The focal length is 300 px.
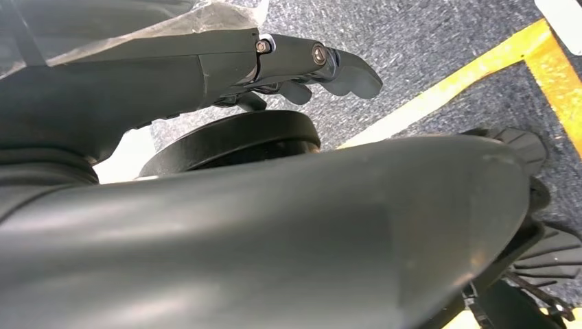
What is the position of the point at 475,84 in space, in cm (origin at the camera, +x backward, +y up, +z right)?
(-57.4, 16.2, 35.8)

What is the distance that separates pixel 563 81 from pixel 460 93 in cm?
15.5

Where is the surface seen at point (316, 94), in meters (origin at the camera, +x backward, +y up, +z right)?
(-0.860, 0.211, 0.069)

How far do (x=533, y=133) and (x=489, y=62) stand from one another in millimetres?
154

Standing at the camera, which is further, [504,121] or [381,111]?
[381,111]

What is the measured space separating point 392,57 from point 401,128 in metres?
0.168

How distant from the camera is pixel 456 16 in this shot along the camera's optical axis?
0.587 meters

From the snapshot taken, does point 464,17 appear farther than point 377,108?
No

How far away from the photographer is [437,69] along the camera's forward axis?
623 millimetres

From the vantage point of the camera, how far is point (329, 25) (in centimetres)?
80.5

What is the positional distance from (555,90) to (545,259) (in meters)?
0.298

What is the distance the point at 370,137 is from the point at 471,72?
26.1 centimetres

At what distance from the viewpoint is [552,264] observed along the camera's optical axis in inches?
20.54

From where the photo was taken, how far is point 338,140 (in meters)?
0.828

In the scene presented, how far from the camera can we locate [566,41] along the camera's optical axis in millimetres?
480

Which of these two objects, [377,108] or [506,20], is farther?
[377,108]

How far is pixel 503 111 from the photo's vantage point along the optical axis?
547 mm

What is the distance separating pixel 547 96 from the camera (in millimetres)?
502

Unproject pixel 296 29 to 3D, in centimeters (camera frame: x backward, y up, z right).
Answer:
(-88.9, 41.5, 1.2)

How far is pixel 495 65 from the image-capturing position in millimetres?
548

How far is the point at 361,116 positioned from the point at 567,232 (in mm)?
467
